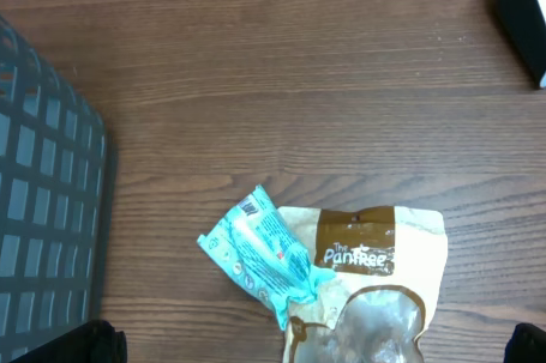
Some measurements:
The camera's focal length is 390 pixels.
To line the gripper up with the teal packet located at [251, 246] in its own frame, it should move 0.045 m left and 0.105 m down.
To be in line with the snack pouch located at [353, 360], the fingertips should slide 0.040 m right.
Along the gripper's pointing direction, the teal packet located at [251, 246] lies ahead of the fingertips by 0.215 m.
